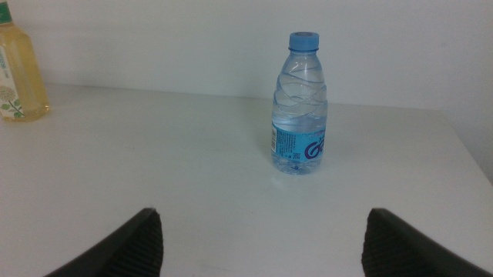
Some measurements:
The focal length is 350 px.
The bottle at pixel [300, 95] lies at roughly 37.8 cm from the camera.
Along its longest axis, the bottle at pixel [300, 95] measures 16.6 cm.
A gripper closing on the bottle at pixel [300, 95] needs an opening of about 6.1 cm.
